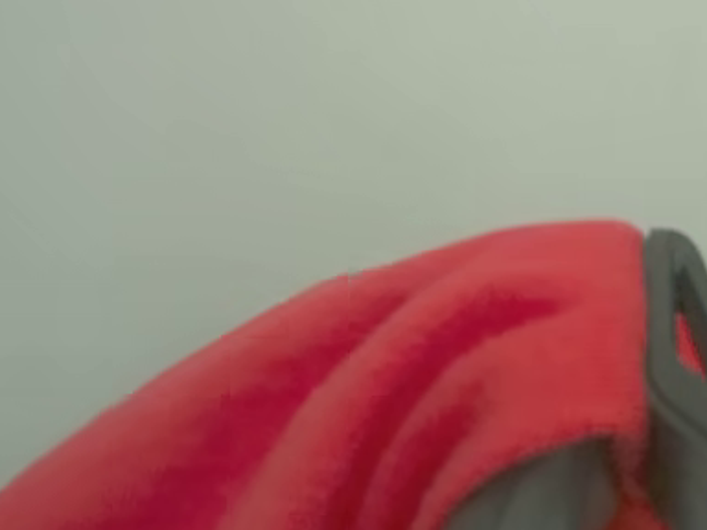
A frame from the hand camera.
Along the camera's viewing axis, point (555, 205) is 75.2 cm out.
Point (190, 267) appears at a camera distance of 83.7 cm.
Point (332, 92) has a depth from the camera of 76.8 cm.
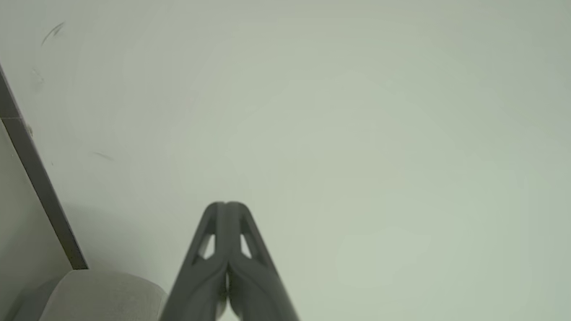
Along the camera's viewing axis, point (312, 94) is 46.2 cm out.
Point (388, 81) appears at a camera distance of 45.1 cm.
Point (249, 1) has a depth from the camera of 41.6 cm.
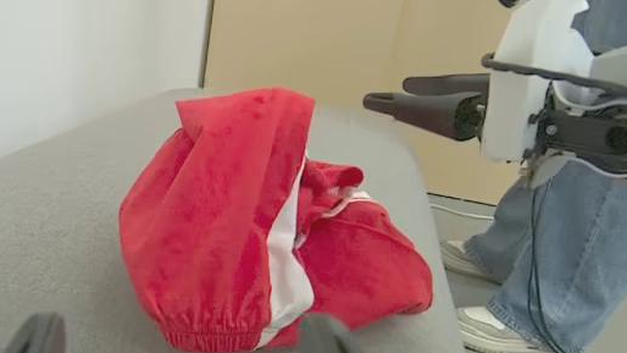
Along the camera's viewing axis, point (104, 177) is 61.5 cm out.
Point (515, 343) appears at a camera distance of 121.3 cm.
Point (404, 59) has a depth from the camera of 211.8 cm.
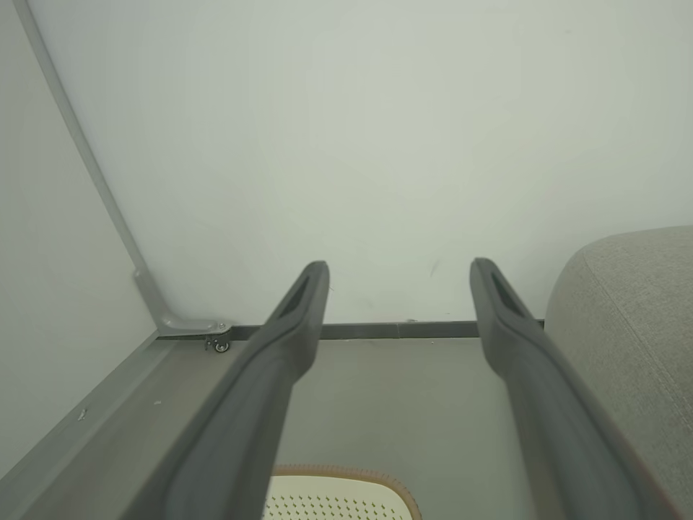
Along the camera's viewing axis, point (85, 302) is 88.9 cm out.
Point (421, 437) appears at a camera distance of 67.1 cm.
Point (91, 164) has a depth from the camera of 94.5 cm.
